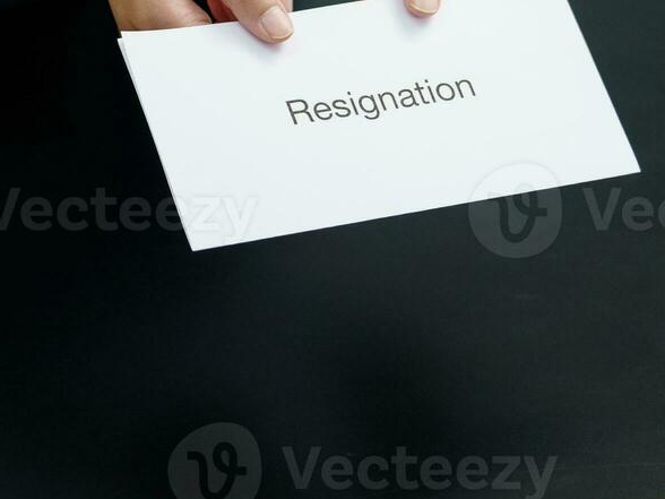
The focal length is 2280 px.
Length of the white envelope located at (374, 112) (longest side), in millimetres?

215 mm

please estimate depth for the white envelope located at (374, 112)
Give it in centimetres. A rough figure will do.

109 cm

